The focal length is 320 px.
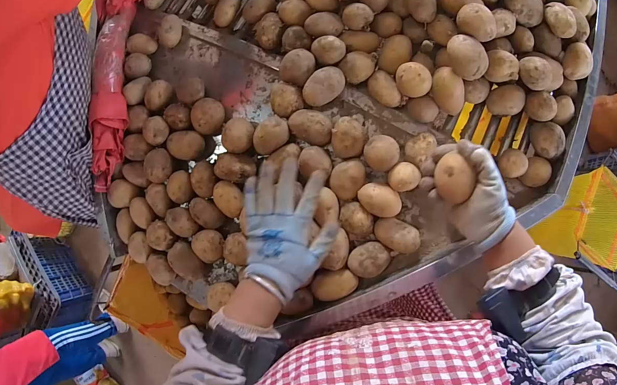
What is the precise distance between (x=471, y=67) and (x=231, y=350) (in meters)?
0.46

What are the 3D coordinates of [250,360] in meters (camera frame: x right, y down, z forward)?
(-0.068, 0.184, 0.308)

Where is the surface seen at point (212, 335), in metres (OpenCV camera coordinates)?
(-0.113, 0.164, 0.325)

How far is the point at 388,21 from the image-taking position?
0.42 metres

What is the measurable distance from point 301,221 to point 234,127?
16.9 centimetres

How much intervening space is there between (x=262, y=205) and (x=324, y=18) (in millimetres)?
285

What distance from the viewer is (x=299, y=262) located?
0.37 m

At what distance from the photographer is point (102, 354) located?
1.23 meters

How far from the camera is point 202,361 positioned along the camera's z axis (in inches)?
11.98

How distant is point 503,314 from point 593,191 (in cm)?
46.9

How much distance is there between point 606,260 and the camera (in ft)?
1.49

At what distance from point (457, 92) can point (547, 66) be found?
14.7 cm

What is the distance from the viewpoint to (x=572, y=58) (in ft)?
1.12

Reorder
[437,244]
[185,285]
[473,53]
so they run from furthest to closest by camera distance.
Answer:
[185,285], [437,244], [473,53]

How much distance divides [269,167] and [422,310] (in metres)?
0.43

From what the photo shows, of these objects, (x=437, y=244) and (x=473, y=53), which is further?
(x=437, y=244)

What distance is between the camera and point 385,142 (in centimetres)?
41.5

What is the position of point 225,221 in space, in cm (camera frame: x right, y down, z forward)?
(-13.2, 4.7, 48.8)

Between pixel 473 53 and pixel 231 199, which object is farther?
pixel 231 199

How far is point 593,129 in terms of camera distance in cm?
96.4

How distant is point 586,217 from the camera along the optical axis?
0.47 m

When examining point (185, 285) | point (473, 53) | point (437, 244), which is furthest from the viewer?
point (185, 285)
